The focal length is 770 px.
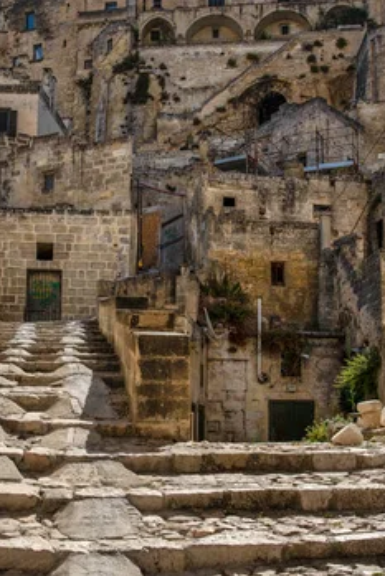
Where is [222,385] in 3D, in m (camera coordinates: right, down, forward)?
(0.77, 2.53, 20.22)

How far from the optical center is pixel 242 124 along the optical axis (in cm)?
4219

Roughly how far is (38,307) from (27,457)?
15638 millimetres

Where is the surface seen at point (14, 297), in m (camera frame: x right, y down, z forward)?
(-4.96, 0.27, 21.29)

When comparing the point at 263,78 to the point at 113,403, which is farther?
the point at 263,78

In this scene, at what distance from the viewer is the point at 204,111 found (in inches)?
1665

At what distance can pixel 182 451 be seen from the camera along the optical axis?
6380mm

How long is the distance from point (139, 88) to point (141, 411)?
4057cm

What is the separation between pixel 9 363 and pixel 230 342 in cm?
1072

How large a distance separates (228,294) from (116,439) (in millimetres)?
15025

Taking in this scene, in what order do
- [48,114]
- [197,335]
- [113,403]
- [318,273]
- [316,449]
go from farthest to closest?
[48,114] > [318,273] > [197,335] > [113,403] > [316,449]

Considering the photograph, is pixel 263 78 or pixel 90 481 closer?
pixel 90 481

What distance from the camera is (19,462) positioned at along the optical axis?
6038 mm

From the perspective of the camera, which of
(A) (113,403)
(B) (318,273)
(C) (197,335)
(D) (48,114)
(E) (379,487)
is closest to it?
(E) (379,487)

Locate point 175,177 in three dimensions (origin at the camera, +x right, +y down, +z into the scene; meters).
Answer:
(-0.70, -4.65, 32.30)

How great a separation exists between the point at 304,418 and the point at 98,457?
14910mm

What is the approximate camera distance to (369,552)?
4754 mm

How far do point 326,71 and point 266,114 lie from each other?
4.24 m

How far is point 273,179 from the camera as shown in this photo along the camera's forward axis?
28.3 meters

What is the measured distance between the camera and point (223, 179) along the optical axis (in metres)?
27.1

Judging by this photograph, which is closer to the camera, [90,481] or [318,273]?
[90,481]

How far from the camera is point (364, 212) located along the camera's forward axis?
25223mm

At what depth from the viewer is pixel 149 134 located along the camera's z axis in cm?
4420
